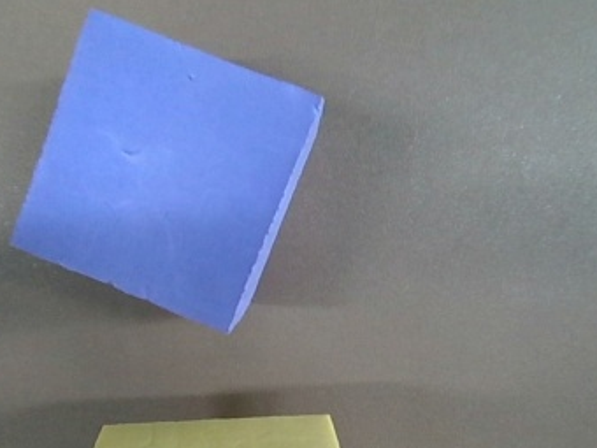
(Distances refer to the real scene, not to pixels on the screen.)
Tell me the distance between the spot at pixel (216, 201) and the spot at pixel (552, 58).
about 124 millimeters
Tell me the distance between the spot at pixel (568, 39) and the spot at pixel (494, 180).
about 48 millimeters
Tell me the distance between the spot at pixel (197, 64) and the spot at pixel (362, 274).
about 93 millimeters
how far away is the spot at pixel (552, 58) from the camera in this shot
about 221 millimeters
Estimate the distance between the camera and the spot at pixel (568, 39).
about 221 millimeters
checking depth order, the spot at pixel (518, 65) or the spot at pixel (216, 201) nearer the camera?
the spot at pixel (216, 201)
